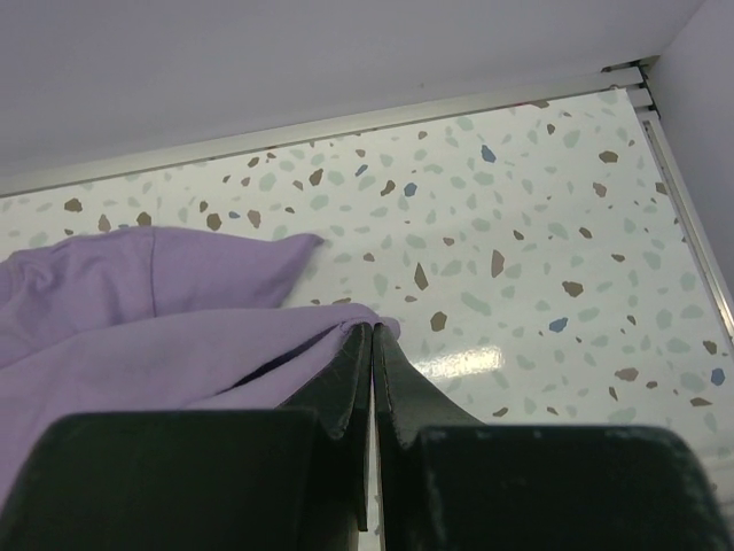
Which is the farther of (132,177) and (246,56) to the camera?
(132,177)

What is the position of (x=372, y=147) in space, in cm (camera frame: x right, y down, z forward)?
(-0.4, -13.9, 46.6)

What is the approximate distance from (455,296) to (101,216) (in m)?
0.361

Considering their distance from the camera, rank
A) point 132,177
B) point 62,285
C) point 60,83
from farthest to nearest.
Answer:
point 132,177 → point 62,285 → point 60,83

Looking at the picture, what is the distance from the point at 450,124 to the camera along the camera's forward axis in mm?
471

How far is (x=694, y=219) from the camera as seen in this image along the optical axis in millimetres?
459

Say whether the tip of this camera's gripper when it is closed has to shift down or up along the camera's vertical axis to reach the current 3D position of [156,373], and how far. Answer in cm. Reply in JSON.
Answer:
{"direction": "down", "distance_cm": 6.2}

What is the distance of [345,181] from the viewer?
455 mm

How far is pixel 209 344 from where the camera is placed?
398mm

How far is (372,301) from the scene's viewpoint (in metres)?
0.422

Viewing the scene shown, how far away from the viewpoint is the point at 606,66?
499mm

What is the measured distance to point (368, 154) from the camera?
1.521 feet

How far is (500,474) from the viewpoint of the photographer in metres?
0.031

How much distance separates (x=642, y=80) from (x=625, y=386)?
0.346 m

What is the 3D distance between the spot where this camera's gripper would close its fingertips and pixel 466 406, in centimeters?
27.5

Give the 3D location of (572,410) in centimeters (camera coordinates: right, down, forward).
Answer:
(17.3, 11.2, 39.3)

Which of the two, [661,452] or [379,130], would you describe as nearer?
[661,452]

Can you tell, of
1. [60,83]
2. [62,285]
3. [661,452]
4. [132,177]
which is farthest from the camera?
[132,177]

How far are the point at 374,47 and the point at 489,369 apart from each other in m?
0.311

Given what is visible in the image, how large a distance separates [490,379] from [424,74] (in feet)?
1.008

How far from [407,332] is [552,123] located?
26.9cm

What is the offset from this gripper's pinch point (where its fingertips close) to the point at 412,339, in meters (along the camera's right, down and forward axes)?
(0.034, 0.034, 0.263)

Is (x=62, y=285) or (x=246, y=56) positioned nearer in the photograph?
(x=246, y=56)

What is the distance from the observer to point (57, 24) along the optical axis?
1.092 ft

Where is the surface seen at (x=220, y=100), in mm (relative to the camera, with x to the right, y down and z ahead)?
(-152, -178, 437)

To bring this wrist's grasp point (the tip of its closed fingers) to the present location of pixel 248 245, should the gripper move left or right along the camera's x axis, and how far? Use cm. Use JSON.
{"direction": "left", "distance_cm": 12.3}

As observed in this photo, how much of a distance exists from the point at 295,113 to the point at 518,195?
0.247 metres
